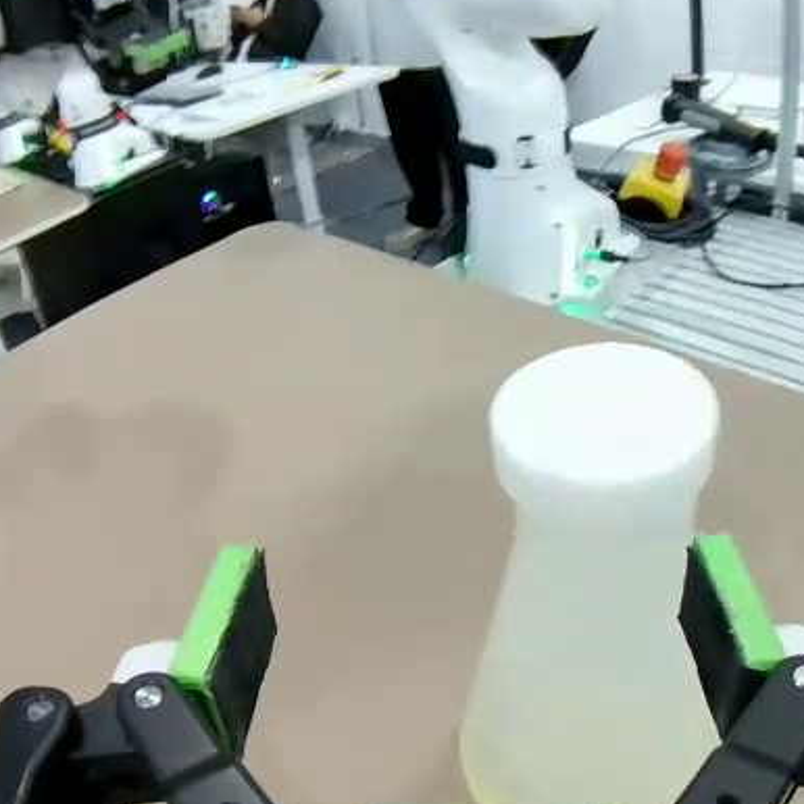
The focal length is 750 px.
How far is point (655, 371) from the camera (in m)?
0.175
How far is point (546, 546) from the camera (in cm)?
16.2
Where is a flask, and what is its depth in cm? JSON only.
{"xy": [588, 715], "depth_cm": 17.6}
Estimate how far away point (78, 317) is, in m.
0.643
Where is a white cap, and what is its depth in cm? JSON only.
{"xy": [605, 428], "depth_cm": 16.0}
